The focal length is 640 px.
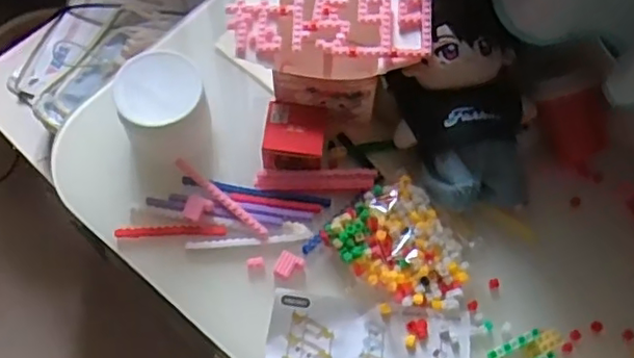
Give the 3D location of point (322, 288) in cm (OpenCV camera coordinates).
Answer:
(0.5, 9.4, 54.6)

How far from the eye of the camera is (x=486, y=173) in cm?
55.4

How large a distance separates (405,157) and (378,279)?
0.114 m

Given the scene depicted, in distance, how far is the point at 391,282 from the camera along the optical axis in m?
0.538

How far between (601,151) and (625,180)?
0.113 ft

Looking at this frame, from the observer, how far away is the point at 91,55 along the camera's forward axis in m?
0.805

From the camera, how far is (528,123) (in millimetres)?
580

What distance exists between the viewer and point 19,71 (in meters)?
0.816

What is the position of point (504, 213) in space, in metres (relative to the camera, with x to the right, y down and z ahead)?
(0.171, 0.032, 0.581)

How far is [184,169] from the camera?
1.905 ft

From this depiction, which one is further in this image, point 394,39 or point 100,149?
point 100,149

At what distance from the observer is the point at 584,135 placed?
589 mm

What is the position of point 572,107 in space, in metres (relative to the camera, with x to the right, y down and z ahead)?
(0.233, -0.065, 0.584)

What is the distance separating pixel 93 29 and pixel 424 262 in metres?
0.548

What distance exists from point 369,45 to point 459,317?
0.793ft

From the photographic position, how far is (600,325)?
1.776 feet

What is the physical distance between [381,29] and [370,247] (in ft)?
0.601

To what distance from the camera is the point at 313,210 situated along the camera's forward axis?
22.73 inches

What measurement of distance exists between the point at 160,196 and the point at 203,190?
38 mm

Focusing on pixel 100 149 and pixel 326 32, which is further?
pixel 100 149
